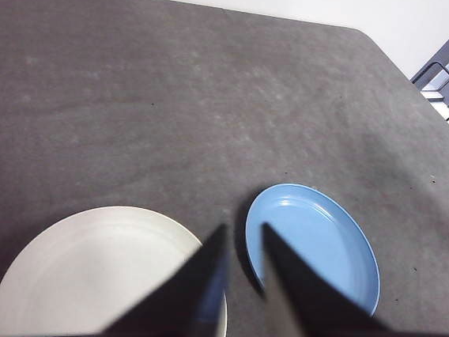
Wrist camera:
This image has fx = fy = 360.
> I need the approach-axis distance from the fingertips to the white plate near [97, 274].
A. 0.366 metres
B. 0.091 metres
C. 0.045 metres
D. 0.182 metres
D
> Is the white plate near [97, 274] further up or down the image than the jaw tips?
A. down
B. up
A
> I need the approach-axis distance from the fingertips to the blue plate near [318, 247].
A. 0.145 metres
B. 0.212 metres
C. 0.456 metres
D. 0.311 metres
D
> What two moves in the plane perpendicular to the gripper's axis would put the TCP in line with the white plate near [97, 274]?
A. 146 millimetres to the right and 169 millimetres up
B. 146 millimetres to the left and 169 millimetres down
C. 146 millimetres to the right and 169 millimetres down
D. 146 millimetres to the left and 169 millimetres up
B
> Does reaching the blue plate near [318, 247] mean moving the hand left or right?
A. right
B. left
A
